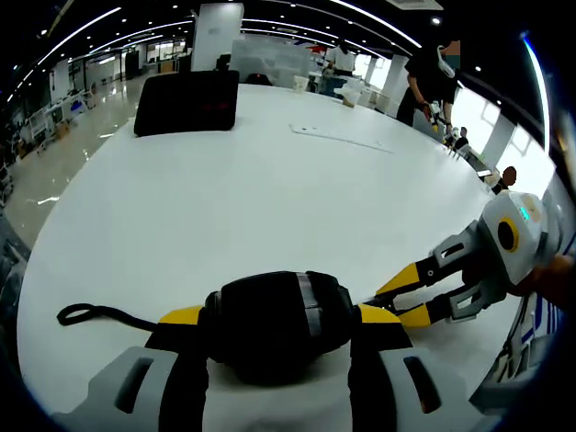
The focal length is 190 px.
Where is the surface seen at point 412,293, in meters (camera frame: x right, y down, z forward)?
(0.154, 0.095, 0.191)

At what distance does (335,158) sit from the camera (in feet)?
1.230

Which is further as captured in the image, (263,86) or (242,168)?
(263,86)

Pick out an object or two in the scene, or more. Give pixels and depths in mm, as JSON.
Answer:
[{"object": "black tape measure case", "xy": [275, 321], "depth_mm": 72}]

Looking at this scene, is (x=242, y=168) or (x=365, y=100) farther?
(x=365, y=100)

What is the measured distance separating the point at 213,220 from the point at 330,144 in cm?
32.4

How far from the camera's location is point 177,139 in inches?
12.83

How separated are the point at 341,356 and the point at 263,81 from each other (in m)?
1.168

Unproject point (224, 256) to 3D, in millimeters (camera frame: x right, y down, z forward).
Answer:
(-64, 41, 185)

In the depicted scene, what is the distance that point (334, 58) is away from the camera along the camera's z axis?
213.0 cm

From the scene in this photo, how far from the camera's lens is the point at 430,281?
143 millimetres

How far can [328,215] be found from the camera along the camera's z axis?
254mm

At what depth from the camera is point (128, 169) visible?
9.60 inches

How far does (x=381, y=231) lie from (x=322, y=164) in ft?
0.526

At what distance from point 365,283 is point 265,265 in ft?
0.364

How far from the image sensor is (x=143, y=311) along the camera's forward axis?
123mm

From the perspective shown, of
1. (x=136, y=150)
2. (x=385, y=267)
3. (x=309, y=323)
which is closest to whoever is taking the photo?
(x=309, y=323)

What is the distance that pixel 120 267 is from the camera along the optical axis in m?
0.143
